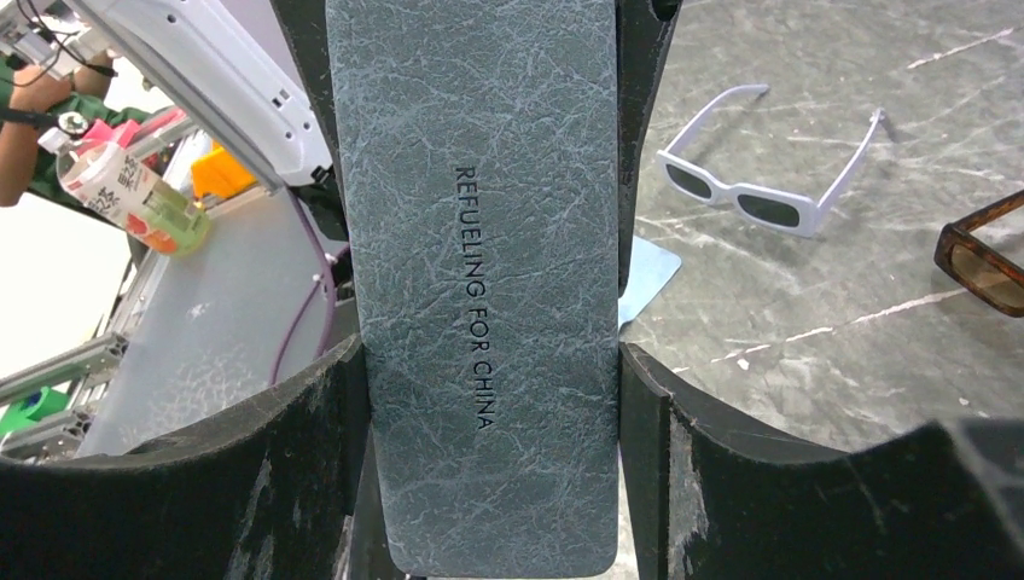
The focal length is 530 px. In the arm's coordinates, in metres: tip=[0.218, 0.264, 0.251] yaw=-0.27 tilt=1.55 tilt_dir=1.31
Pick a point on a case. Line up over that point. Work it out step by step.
Case: pixel (477, 278)
Going straight down, the gripper lands at: (501, 353)
Offset right in the picture ≈ 0.008 m (measured in the arm's xy plane; from this camera angle, the point appears left of the landing spot)
Offset up in the picture ≈ 0.002 m
Picture right, in the arm's axes = (cos(yaw), sin(yaw)) = (cos(-0.27), sin(-0.27)) = (0.964, -0.267)
Picture up, in the arm's axes = (-sin(yaw), cos(yaw)) = (0.267, 0.964)
Move = offset right × picture right + offset up × picture up = 0.008 × (0.964, -0.267) + 0.002 × (0.267, 0.964) = (0.008, 0.000) m
Goal = tip + move = (0.218, 0.264) + (0.008, 0.000) = (0.226, 0.264) m
Distance to move = √(0.008² + 0.000²) = 0.008 m
Lined up before the move (within 0.02 m)? 0.008 < 0.02, so yes
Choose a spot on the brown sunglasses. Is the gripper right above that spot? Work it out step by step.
Brown sunglasses: pixel (984, 260)
Going straight down, the gripper lands at: (501, 353)
Offset right in the picture ≈ 0.221 m
Offset up in the picture ≈ 0.128 m
Picture right, in the arm's axes = (cos(yaw), sin(yaw)) = (cos(-0.27), sin(-0.27)) = (0.964, -0.267)
Picture up, in the arm's axes = (-sin(yaw), cos(yaw)) = (0.267, 0.964)
Move = offset right × picture right + offset up × picture up = 0.221 × (0.964, -0.267) + 0.128 × (0.267, 0.964) = (0.247, 0.064) m
Goal = tip + move = (0.218, 0.264) + (0.247, 0.064) = (0.465, 0.328) m
Distance to move = √(0.247² + 0.064²) = 0.255 m
Lined up (within 0.02 m)? 0.255 ≥ 0.02, so no
